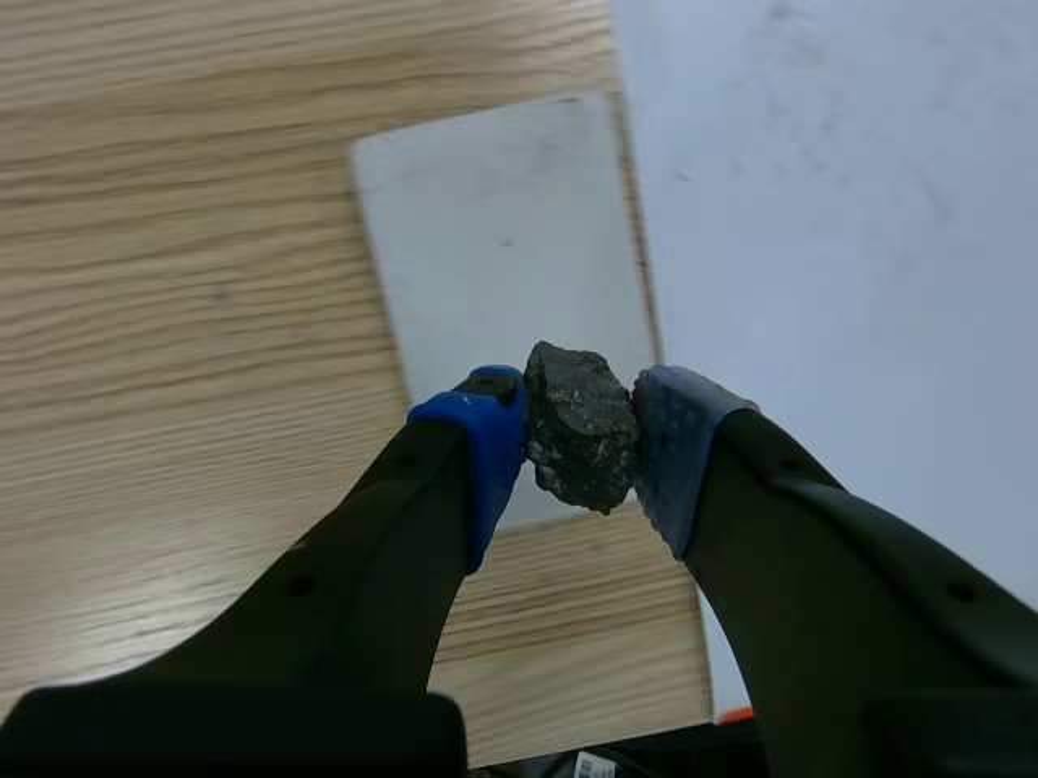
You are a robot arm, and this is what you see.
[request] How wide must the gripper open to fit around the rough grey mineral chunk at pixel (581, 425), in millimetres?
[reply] Somewhere near 24 mm.
